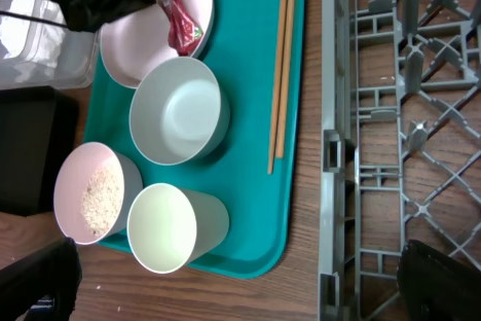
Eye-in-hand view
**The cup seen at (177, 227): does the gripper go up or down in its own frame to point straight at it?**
To aim directly at the cup seen at (177, 227), the end effector must shift, in its own frame, down.

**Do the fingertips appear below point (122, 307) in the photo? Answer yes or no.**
No.

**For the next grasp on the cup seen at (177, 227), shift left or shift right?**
Left.

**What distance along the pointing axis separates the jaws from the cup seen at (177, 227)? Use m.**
Around 0.173 m to go.

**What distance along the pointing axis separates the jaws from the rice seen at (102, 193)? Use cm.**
Looks like 29.0 cm.

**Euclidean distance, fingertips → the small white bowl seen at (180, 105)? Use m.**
0.330 m from the fingertips.

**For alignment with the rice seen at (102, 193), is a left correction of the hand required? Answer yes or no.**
yes

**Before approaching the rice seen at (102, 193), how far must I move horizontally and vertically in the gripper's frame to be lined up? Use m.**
Move the gripper 0.179 m left and 0.180 m down.

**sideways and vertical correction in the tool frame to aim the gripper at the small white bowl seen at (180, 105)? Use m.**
Move 0.072 m left and 0.067 m down.

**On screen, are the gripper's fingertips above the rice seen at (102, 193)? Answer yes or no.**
No.

